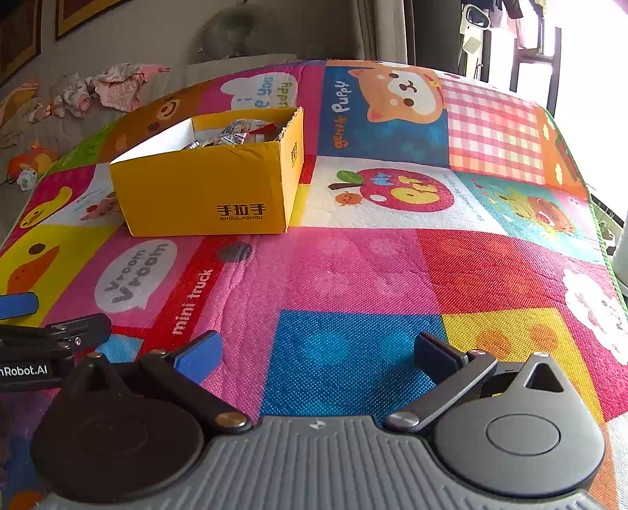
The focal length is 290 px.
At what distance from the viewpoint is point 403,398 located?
0.128 m

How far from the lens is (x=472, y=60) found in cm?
93.4

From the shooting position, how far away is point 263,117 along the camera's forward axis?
0.335 meters

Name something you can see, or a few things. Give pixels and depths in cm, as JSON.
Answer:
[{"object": "yellow cardboard box", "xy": [207, 188], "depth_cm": 21.4}, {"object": "colourful cartoon play mat", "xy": [353, 267], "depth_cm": 20.7}]

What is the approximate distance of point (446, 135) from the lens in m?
0.391

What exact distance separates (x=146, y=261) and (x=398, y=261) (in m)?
0.204

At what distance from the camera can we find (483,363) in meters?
0.077

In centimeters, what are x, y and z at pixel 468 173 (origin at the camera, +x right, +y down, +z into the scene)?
(23.0, -14.0, 39.0)

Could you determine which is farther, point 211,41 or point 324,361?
point 211,41

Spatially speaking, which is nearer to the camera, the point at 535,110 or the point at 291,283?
the point at 291,283

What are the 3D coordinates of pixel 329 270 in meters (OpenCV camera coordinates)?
(0.008, 0.004, 0.205)

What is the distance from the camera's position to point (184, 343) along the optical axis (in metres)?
0.153

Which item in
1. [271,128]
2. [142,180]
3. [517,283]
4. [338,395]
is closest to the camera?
[338,395]

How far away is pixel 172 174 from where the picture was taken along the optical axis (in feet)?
0.677

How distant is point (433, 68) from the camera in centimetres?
73.3

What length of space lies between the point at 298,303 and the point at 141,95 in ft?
4.105

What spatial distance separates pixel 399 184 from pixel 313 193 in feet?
0.348

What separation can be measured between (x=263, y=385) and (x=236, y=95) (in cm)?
44.1
